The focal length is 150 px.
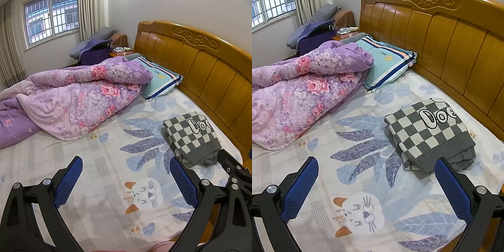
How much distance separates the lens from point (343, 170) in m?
0.59

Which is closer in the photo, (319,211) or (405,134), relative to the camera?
(319,211)

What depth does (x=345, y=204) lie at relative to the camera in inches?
19.84

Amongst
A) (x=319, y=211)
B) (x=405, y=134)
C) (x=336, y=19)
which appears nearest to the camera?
(x=319, y=211)

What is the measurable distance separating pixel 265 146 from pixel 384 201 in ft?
2.22

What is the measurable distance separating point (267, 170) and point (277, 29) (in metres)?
2.83

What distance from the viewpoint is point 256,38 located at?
5.951ft

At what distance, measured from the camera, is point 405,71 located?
993 mm

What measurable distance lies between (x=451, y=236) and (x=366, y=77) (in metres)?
0.95

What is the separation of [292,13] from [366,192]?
10.523ft

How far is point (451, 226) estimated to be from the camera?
0.41 m

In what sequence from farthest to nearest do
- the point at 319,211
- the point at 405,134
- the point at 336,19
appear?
the point at 336,19 → the point at 405,134 → the point at 319,211

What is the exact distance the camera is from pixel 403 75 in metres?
0.97

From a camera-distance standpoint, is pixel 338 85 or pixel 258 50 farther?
pixel 258 50

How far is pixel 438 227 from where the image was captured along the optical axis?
0.42 metres

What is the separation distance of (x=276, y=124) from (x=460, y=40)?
1.06m

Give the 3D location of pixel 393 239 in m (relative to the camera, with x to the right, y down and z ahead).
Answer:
(0.057, 0.396, 0.415)

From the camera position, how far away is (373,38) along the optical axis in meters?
1.27

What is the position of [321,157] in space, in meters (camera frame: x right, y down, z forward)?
(-0.254, 0.144, 0.639)

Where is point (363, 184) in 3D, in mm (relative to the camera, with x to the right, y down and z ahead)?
(-56, 228, 553)

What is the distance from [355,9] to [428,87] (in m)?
1.67

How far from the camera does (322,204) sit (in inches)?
19.62
